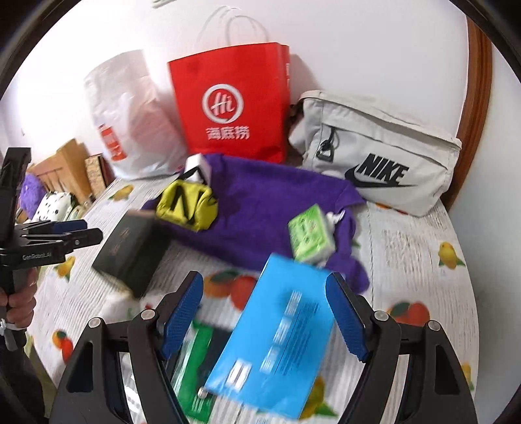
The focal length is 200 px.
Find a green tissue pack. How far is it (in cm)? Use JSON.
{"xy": [311, 235], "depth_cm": 25.1}
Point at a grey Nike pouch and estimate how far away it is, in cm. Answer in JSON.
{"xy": [377, 153], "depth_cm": 28.8}
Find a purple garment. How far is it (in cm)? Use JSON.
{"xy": [270, 209], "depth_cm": 34.7}
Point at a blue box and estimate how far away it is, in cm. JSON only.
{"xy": [276, 342], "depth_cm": 15.1}
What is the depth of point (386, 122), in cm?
26.7
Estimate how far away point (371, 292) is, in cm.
23.1
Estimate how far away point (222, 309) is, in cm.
23.2
